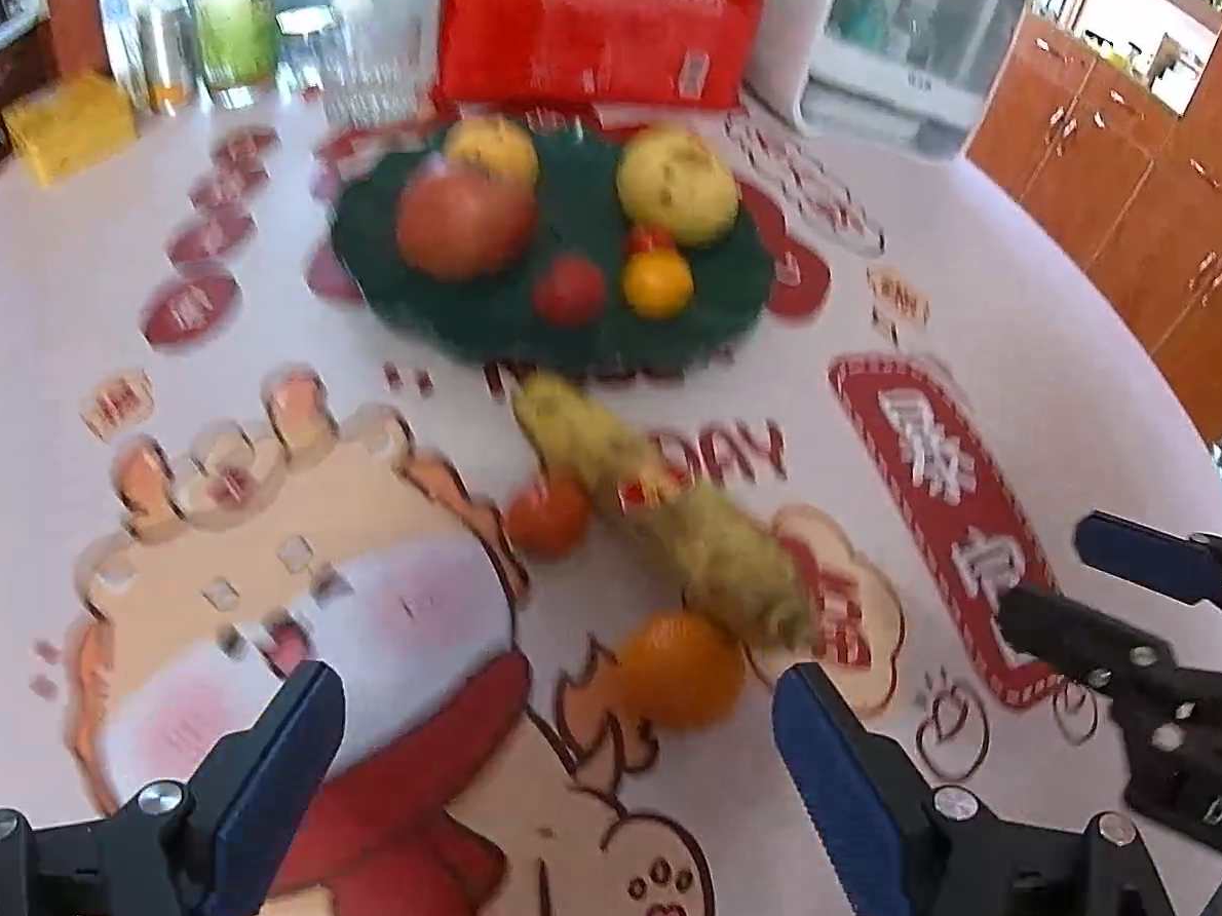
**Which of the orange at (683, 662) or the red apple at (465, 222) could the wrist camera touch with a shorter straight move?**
the orange

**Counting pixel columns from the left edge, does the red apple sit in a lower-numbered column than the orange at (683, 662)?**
yes

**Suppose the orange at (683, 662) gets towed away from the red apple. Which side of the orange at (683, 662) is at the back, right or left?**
left

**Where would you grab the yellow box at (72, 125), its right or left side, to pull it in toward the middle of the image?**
right

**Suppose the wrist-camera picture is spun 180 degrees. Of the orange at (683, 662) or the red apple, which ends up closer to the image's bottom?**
the red apple

